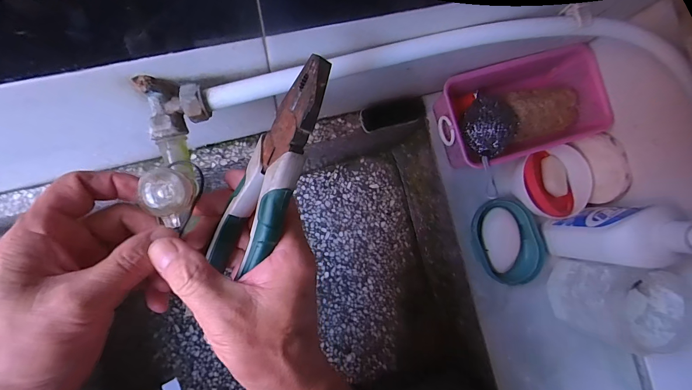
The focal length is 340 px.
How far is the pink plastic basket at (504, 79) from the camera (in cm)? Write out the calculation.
Endpoints: (437, 130), (604, 84)
Real size ~ 21.7 cm
Size in the image = sqrt((604 - 437)**2 + (130 - 84)**2) = 173 px
Distance from the camera = focal length * real size / size in the image = 340 * 21.7 / 173 = 42.6 cm
